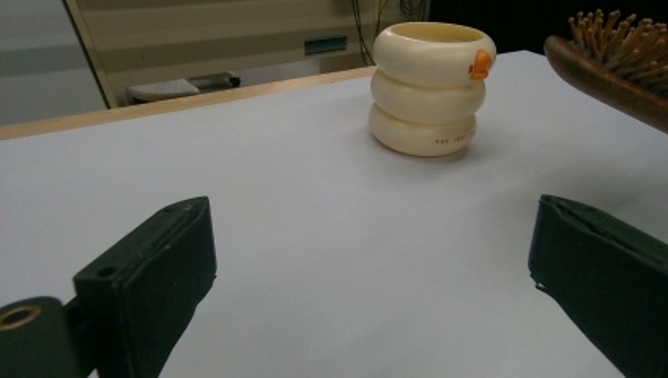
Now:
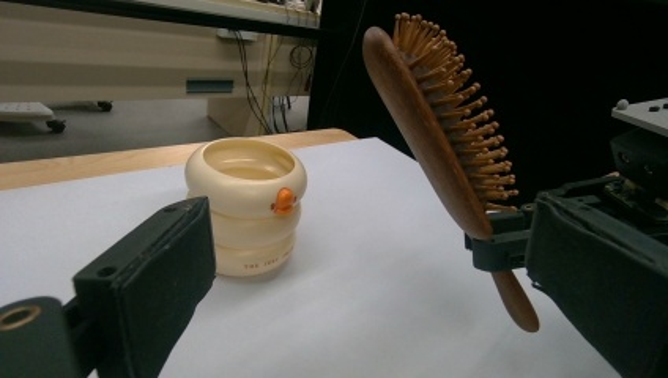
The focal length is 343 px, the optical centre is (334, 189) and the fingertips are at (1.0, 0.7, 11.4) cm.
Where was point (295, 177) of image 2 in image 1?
[488, 43]
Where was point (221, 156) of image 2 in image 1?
[408, 31]
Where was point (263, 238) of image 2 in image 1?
[455, 111]
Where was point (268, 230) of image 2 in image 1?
[460, 102]
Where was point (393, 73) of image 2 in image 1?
out of view
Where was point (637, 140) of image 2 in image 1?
out of view
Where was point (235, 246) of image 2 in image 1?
[424, 120]
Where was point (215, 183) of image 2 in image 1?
[408, 50]
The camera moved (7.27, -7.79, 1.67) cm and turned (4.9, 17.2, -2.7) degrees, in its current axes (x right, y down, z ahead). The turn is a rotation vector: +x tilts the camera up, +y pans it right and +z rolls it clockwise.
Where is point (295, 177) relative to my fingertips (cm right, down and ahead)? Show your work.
Same point in image 1: (488, 43)
Lens distortion: small
Without the rotation = (488, 43) rotated by (-4.9, -17.2, 2.7) degrees = (378, 91)
Shift in y = 91 − 177 = -86 px
Pixels from centre = 91 − 189 = -98 px
Depth = (focal length × move down − pixels from centre × move ahead) / shift = (343 × (-7.79) − (-98) × 1.67) / (-86) = (-2671.97 − (-163.66)) / (-86) = -2508.31 / (-86) = 29.2 cm
Right of the camera = (x − centre x) × depth / focal length = (295 − 334) × 29.2 / 343 = -3.3 cm
Down from the camera = (y − centre y) × depth / focal length = (177 − 189) × 29.2 / 343 = -1.0 cm
Offset = (right, down, depth) − fingertips = (-3.3, -1.0, 29.2) − (1.0, 0.7, 11.4) = (-4.3, -1.7, 17.8) cm
Between the fingers? no
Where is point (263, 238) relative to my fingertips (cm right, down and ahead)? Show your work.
Same point in image 1: (455, 111)
Lens distortion: small
Without the rotation = (455, 111) rotated by (-4.9, -17.2, 2.7) degrees = (349, 148)
Shift in y = 148 − 238 = -90 px
Pixels from centre = 148 − 189 = -41 px
Depth = (focal length × move down − pixels from centre × move ahead) / shift = (343 × (-7.79) − (-41) × 1.67) / (-90) = (-2671.97 − (-68.47)) / (-90) = -2603.5 / (-90) = 28.9 cm
Right of the camera = (x − centre x) × depth / focal length = (263 − 334) × 28.9 / 343 = -6.0 cm
Down from the camera = (y − centre y) × depth / focal length = (238 − 189) × 28.9 / 343 = 4.1 cm
Offset = (right, down, depth) − fingertips = (-6.0, 4.1, 28.9) − (1.0, 0.7, 11.4) = (-7.0, 3.4, 17.5) cm
Between the fingers? no
